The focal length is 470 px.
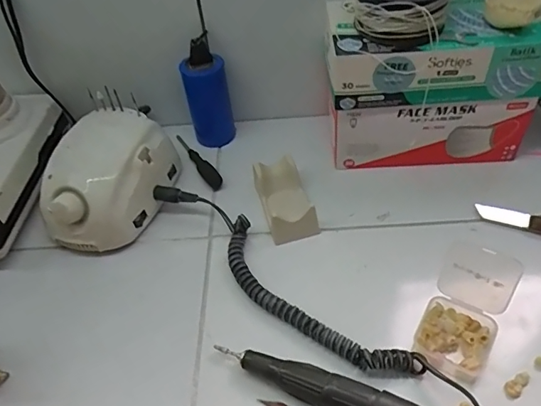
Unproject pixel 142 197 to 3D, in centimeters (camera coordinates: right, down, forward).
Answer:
(-12.3, -0.5, 45.7)

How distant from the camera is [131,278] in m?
0.51

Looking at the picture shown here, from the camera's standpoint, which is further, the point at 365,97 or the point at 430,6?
the point at 365,97

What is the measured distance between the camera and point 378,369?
0.37 meters

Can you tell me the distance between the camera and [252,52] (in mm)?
582

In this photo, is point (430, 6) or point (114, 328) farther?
point (114, 328)

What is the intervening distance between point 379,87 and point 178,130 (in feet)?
0.84

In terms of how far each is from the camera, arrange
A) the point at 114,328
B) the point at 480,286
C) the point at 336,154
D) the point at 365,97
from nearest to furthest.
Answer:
the point at 480,286
the point at 365,97
the point at 336,154
the point at 114,328

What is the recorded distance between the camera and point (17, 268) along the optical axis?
0.46m

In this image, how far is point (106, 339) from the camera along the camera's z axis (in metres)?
0.58

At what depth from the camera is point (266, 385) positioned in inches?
14.32

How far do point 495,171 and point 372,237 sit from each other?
0.526 feet

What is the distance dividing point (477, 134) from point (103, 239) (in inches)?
15.33

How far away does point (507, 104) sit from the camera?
0.45 m

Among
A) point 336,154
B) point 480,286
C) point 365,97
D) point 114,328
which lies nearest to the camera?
point 480,286

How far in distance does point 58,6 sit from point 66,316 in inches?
12.84

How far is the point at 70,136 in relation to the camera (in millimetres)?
472

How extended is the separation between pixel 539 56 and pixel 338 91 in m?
0.18

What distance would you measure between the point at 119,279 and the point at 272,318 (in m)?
0.19

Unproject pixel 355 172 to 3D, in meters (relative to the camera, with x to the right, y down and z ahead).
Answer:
(0.095, -0.034, 0.521)

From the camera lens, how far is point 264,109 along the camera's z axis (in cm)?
65.7

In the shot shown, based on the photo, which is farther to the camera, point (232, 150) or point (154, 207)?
point (232, 150)

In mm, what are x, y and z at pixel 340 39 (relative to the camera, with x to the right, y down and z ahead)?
(63, -147, 422)
